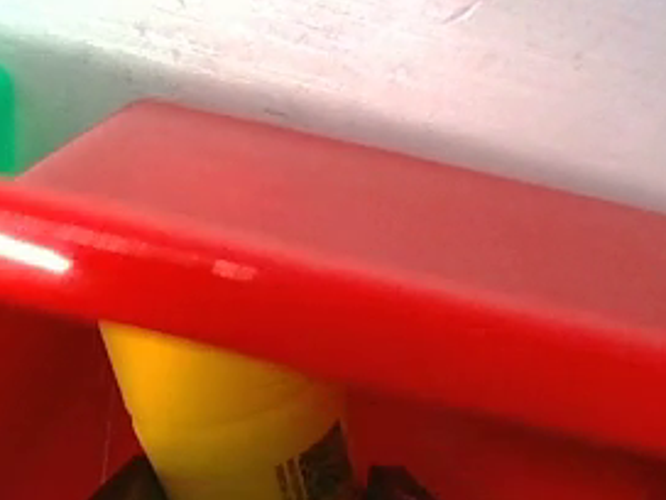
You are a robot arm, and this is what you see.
point (314, 359) camera distance (millimeters) ... 84
point (248, 87) camera distance (millimeters) ... 158
point (527, 185) camera distance (millimeters) ... 153
point (292, 344) camera distance (millimeters) ... 83
point (424, 258) camera distance (millimeters) ... 108
point (121, 449) camera distance (millimeters) ... 179
